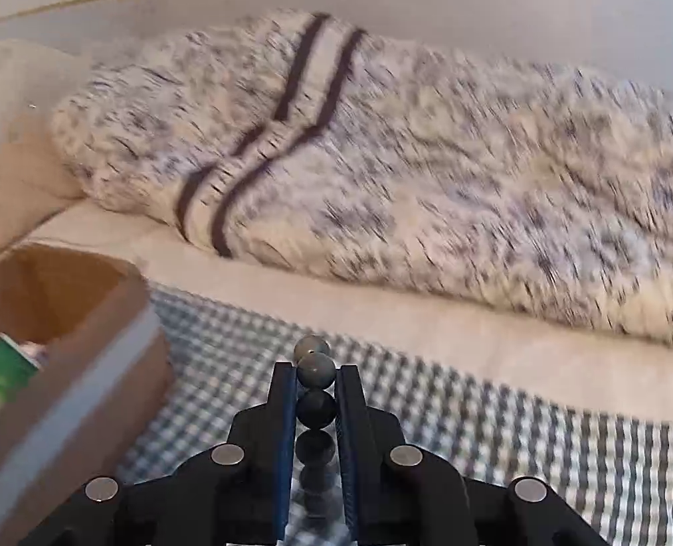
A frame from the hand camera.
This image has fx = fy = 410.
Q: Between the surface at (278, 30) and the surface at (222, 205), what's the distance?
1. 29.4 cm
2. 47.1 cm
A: 2
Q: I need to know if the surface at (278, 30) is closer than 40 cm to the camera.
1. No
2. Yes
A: 1
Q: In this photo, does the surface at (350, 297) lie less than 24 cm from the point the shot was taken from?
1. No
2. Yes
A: 1
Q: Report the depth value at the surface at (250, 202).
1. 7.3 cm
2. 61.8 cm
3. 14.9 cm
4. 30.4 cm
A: 2
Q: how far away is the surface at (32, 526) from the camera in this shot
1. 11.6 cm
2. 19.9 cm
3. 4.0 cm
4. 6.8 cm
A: 2
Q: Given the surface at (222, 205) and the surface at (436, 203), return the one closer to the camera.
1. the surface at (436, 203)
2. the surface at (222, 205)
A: 1
